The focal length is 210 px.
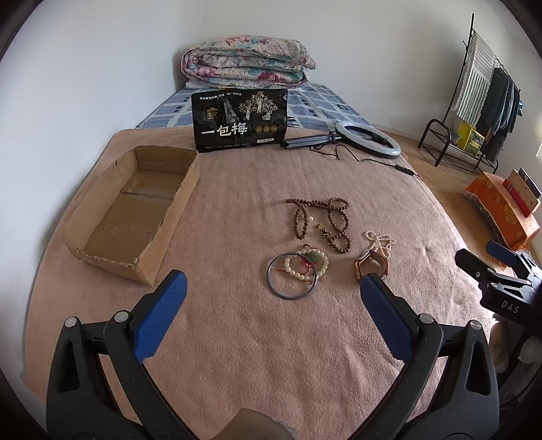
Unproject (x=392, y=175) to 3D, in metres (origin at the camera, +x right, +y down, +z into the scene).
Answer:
(0.342, -0.108, 0.518)

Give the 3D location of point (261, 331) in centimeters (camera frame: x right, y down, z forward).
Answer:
(-1.3, 14.5, 22.8)

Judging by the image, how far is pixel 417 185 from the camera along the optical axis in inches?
20.08

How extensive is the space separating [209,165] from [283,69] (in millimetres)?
893

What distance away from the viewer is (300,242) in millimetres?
327

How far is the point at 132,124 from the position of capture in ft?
1.948

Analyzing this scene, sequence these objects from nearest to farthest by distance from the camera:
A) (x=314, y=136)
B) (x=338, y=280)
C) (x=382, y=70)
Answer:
(x=338, y=280) → (x=314, y=136) → (x=382, y=70)

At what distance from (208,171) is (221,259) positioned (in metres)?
0.217

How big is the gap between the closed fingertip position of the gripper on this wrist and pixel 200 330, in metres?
0.164

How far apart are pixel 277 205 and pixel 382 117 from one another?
1898 mm

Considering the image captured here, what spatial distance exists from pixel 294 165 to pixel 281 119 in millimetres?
131

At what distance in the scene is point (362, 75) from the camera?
1373mm

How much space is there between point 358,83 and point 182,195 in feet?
5.879

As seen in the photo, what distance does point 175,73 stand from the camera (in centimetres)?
89.4

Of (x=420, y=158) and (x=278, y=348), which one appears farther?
(x=420, y=158)

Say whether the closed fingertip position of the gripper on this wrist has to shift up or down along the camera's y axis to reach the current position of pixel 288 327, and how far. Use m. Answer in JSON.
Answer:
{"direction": "down", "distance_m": 0.107}

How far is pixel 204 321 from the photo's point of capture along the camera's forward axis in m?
0.226

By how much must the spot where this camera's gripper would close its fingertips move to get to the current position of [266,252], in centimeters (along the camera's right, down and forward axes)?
(-0.7, 2.3, 17.8)

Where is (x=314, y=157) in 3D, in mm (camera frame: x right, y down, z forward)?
(111, -147, 521)

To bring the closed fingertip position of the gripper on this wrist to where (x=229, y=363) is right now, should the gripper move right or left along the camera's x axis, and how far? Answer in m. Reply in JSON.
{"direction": "left", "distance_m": 0.050}

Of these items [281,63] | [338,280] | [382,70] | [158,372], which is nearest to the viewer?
[158,372]

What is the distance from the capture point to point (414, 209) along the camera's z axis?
42.7 centimetres

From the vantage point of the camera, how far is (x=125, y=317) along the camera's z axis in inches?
2.47

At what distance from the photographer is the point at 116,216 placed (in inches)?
11.97

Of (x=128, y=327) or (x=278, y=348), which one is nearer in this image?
(x=128, y=327)

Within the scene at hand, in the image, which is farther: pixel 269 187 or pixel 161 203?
pixel 269 187

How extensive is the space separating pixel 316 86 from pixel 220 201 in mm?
1409
